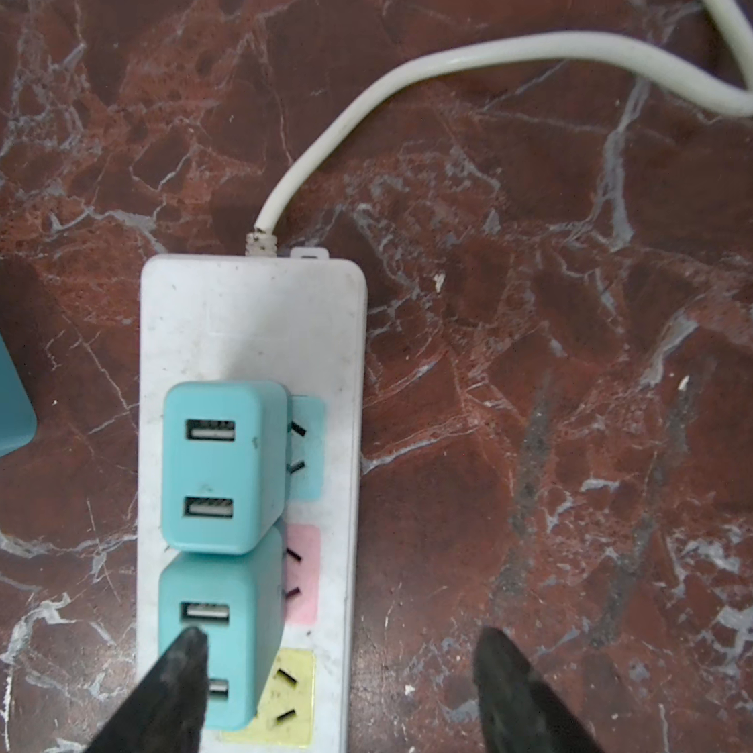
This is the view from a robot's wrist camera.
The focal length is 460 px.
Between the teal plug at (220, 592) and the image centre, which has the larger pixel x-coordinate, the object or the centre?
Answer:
the centre
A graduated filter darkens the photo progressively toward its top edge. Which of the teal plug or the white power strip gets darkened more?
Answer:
the white power strip
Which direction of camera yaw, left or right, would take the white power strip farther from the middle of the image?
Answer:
right
